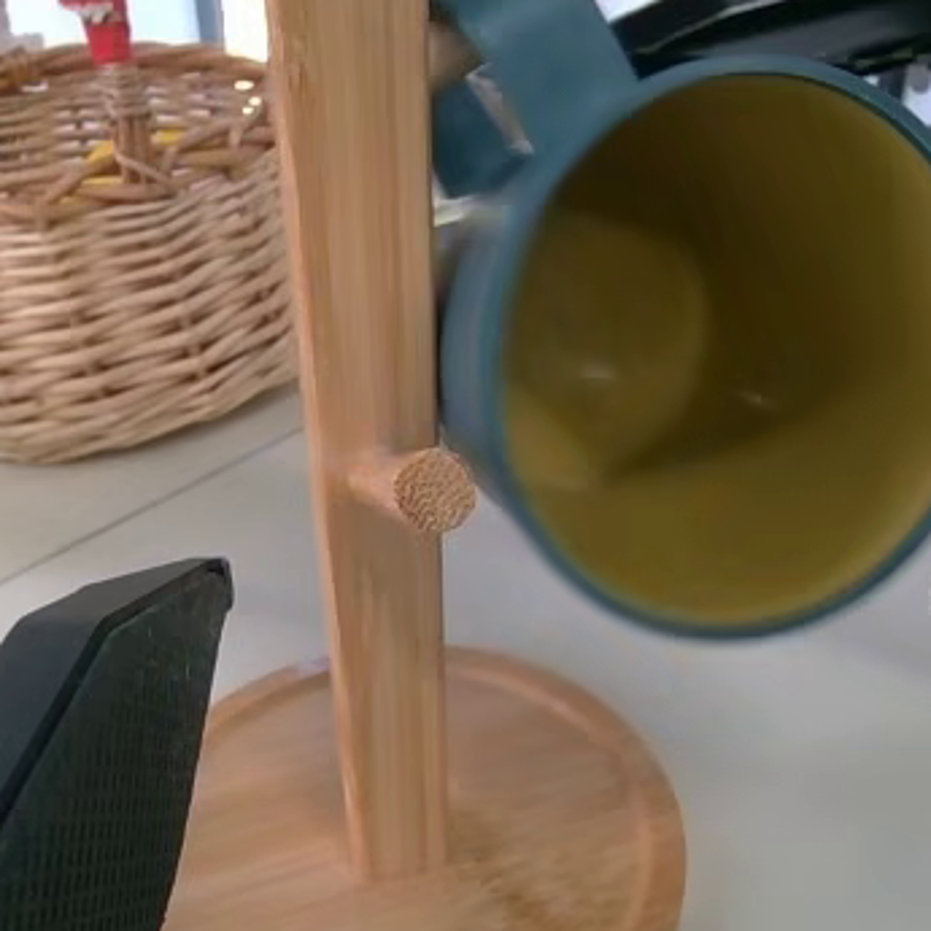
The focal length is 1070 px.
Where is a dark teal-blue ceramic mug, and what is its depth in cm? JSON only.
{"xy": [721, 292], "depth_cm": 18.7}
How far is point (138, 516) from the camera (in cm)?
36.2
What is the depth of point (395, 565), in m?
0.19
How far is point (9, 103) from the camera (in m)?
0.48
